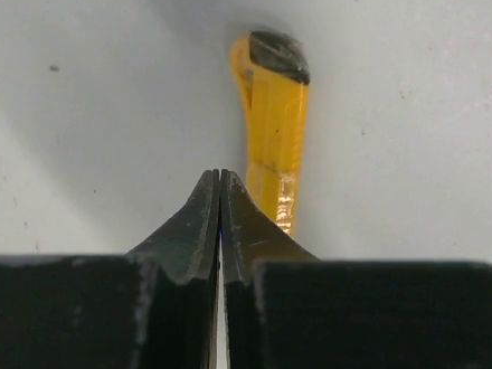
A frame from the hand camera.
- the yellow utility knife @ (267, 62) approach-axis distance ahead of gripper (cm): 5
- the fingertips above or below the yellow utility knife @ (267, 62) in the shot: below
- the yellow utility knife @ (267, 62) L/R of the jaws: right
